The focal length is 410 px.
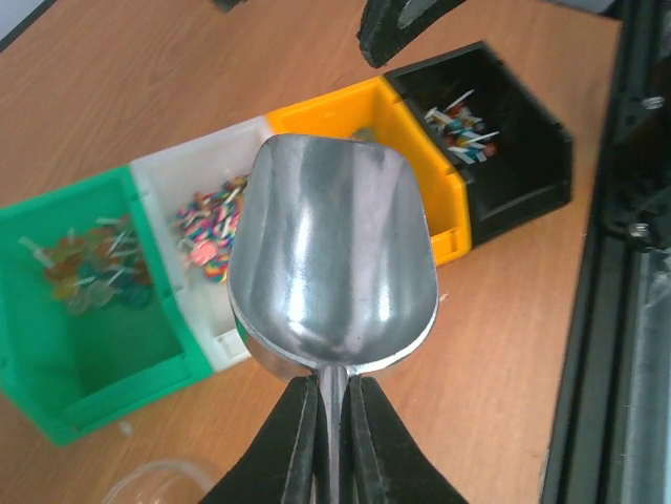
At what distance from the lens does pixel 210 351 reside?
12.20 inches

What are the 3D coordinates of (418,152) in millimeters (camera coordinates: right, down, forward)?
(78, -90, 365)

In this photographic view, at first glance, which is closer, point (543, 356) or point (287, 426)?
point (287, 426)

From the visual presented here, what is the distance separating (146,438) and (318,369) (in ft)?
0.99

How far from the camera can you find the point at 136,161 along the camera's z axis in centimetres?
34.0

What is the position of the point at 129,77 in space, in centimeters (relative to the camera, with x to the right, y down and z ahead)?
(-24.0, -21.0, 48.3)

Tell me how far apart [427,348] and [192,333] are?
19.8 cm

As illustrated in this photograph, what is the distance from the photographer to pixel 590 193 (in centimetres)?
43.5

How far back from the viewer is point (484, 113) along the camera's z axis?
446 millimetres

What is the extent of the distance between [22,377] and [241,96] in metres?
0.35

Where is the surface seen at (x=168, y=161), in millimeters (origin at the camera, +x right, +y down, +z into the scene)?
(-137, -78, 344)

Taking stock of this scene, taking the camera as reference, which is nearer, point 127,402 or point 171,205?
point 127,402

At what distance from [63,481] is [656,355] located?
507 millimetres

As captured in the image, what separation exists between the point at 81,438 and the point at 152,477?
67mm

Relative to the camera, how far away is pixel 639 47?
52.9 cm

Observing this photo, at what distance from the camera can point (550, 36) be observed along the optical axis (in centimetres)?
53.5

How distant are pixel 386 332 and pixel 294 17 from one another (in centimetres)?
54.2

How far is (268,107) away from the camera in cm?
47.0

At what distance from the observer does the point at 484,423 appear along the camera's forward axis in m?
0.34

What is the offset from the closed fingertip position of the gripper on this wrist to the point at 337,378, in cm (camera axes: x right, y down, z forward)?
(0.0, -0.8, -1.0)

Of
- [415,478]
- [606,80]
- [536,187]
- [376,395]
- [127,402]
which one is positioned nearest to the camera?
[415,478]

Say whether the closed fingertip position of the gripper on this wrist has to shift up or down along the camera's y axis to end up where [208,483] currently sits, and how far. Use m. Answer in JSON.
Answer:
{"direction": "down", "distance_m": 0.139}

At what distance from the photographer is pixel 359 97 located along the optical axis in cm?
38.6

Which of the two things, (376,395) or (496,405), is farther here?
(496,405)

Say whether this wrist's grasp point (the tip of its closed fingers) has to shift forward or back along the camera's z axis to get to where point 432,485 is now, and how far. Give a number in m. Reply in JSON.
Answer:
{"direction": "back", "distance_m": 0.043}

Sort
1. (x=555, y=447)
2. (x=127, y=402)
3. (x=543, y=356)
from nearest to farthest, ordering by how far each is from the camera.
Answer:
(x=127, y=402) < (x=555, y=447) < (x=543, y=356)

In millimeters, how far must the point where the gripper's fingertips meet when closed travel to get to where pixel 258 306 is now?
33
